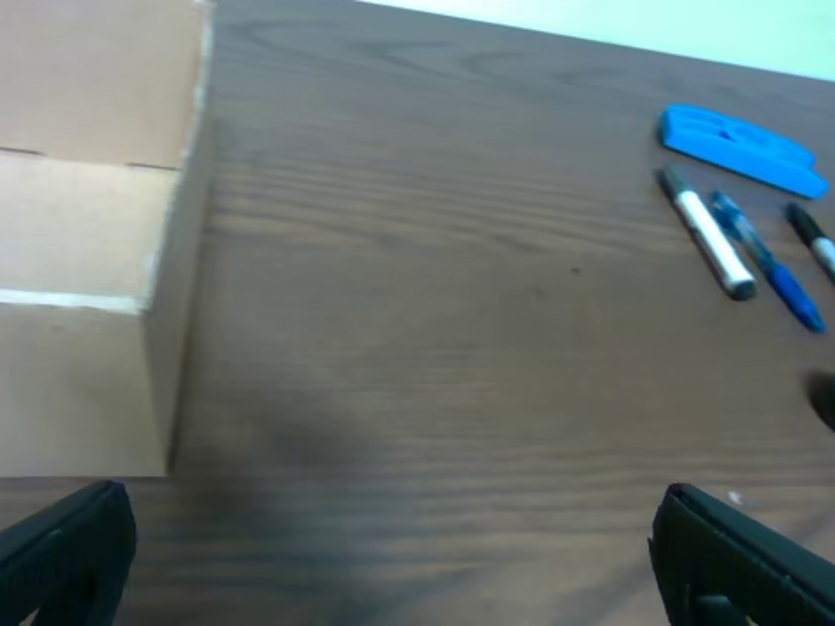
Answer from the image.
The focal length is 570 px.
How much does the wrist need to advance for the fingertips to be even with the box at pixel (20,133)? 238 millimeters
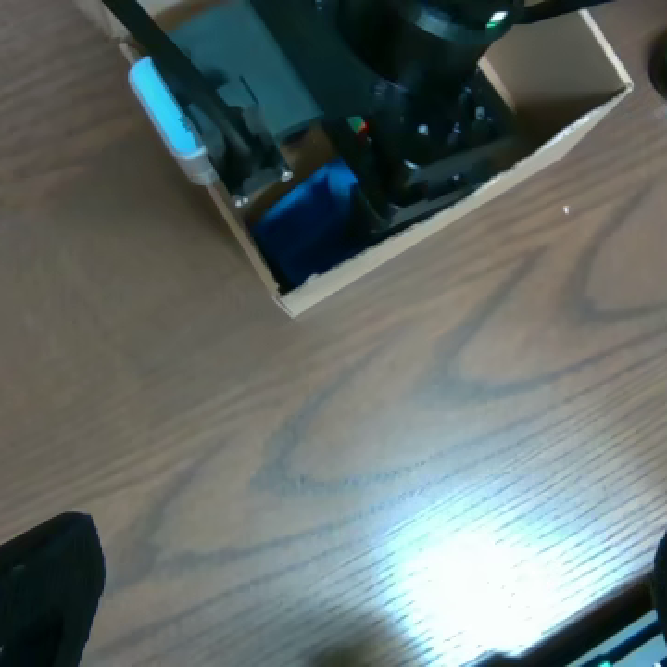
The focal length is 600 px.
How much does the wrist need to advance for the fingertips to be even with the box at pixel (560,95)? 280 millimeters
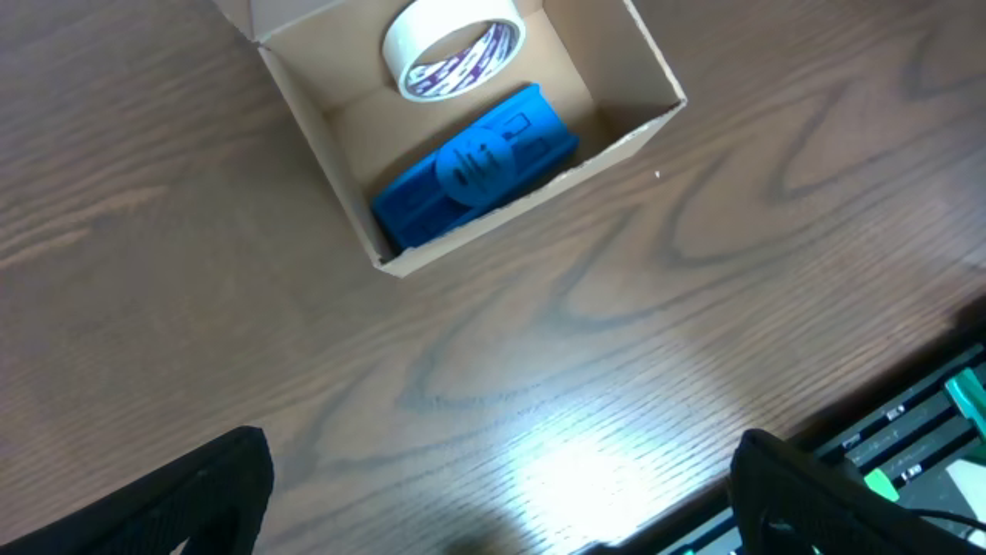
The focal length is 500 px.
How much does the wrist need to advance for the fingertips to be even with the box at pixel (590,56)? 303 millimeters
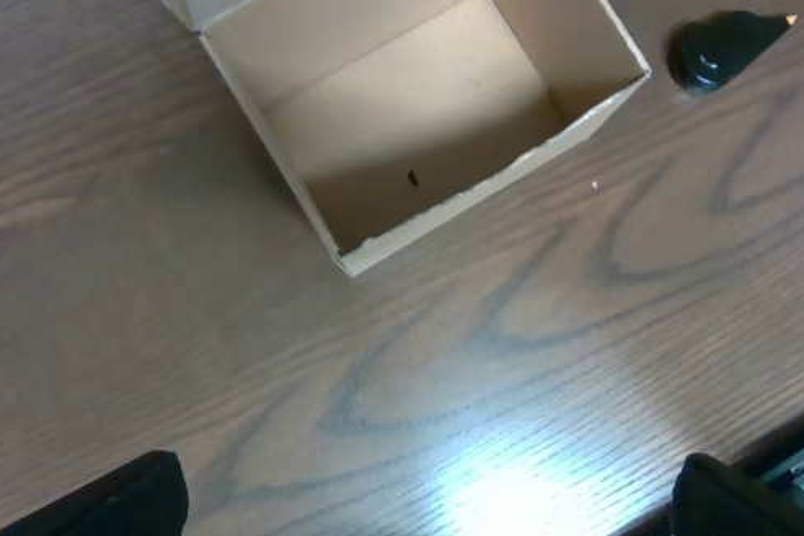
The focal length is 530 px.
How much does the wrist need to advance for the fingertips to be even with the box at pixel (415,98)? 320 millimeters
